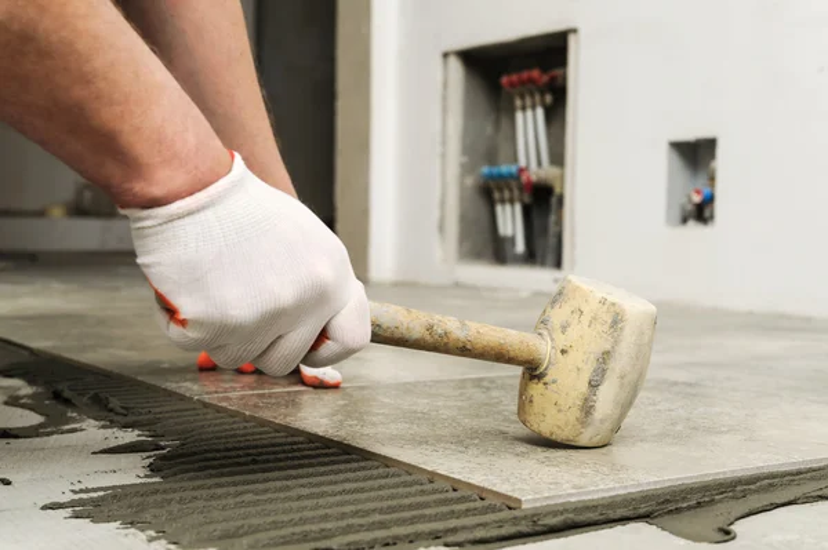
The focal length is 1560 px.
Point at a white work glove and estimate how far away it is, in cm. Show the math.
Position in the image: (251, 277)
Endpoints: (122, 211), (367, 341)
Apparent span = √((367 − 122)² + (341 − 211)²) = 277 px
Real span ≈ 16.4 cm
Distance from the camera = focal length × real span / apparent span = 1560 × 16.4 / 277 = 92.4 cm
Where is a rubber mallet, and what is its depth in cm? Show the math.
Position in the image: (551, 356)
Endpoints: (371, 326), (645, 372)
Apparent span = √((645 − 371)² + (372 − 326)²) = 278 px
Real span ≈ 19.1 cm
Distance from the camera = focal length × real span / apparent span = 1560 × 19.1 / 278 = 107.2 cm
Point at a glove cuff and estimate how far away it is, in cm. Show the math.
Position in the image: (189, 201)
Endpoints: (133, 225), (247, 171)
Apparent span = √((247 − 133)² + (225 − 171)²) = 126 px
Real span ≈ 7.3 cm
Distance from the camera = focal length × real span / apparent span = 1560 × 7.3 / 126 = 90.4 cm
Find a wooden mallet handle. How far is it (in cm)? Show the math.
Position in the image: (456, 337)
Endpoints: (371, 320), (549, 353)
Apparent span = √((549 − 371)² + (353 − 320)²) = 181 px
Real span ≈ 12.1 cm
Distance from the camera = focal length × real span / apparent span = 1560 × 12.1 / 181 = 104.3 cm
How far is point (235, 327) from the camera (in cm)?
92.2
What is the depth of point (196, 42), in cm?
117.8
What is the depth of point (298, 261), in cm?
92.2
